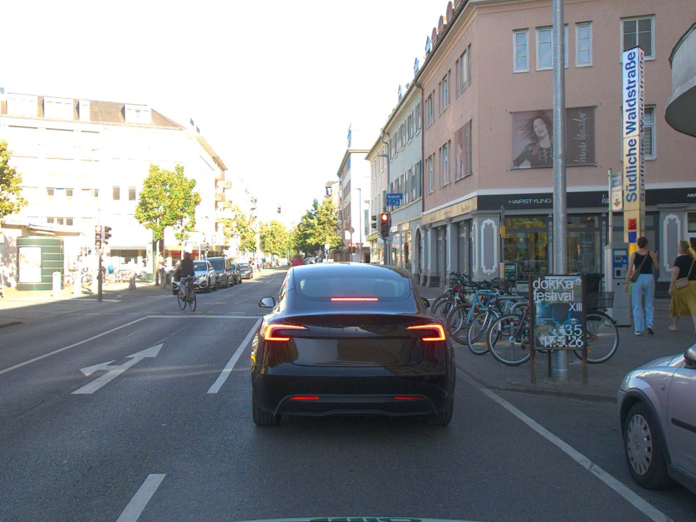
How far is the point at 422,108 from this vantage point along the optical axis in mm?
40223

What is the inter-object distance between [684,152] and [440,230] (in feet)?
46.5

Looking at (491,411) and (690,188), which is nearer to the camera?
(491,411)

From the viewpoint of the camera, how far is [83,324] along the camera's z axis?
58.4 feet

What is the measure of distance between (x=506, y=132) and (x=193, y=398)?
72.1ft

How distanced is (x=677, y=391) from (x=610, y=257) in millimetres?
11002

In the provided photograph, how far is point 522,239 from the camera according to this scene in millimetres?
31406

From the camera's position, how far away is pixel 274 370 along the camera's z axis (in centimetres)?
574

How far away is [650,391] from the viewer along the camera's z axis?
4.83m

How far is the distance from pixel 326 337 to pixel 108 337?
970cm

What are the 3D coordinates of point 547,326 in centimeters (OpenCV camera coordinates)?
(243, 75, 861)

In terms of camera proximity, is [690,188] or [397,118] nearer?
[690,188]

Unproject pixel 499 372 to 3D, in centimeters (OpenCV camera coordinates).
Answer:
(202, 142, 946)

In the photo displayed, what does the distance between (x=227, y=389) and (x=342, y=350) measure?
115 inches

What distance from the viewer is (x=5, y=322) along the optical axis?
17954 mm

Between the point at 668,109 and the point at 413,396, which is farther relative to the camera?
the point at 668,109

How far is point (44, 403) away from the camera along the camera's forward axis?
24.6 feet

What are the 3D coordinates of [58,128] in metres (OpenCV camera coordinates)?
(-32.45, -14.13, 77.71)

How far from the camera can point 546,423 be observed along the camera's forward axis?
21.9ft

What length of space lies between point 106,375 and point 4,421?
8.54 feet

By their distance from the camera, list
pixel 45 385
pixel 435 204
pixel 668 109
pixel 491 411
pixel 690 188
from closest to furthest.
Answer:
pixel 491 411
pixel 45 385
pixel 668 109
pixel 690 188
pixel 435 204

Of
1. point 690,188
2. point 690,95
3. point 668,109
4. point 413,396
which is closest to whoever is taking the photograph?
point 413,396

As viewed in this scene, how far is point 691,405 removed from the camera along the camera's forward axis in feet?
14.0
